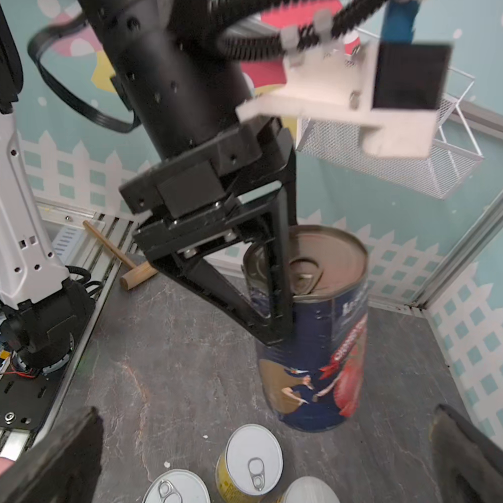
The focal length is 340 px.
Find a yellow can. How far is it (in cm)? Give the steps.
Location: (250, 460)
Endpoints: (223, 453), (277, 483)
Size in the image = sqrt((277 - 223)^2 + (483 - 453)^2) = 62 px
Real size ≈ 7.4 cm
Depth = focal length * real size / size in the image = 340 * 7.4 / 62 = 40.6 cm
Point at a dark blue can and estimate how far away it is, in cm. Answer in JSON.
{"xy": [310, 369], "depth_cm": 19.1}
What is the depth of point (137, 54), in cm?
14.2
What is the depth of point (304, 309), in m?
0.172
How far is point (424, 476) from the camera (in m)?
0.535
